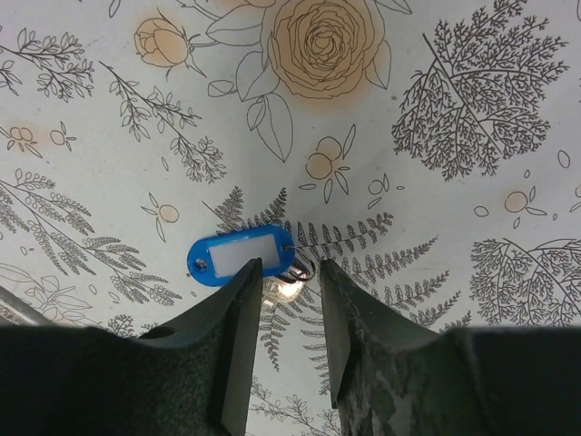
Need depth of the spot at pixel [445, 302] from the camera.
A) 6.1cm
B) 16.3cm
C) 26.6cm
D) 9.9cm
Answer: B)
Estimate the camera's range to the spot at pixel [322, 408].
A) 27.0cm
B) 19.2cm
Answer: B)
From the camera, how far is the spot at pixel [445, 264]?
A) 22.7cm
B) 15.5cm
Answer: B)
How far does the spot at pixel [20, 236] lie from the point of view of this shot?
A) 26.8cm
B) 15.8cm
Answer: B)
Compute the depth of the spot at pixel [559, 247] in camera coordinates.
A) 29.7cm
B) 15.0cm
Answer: B)
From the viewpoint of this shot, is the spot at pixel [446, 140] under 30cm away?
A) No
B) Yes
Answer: B)
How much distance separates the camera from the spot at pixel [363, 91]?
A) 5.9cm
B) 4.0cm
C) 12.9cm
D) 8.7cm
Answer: C)
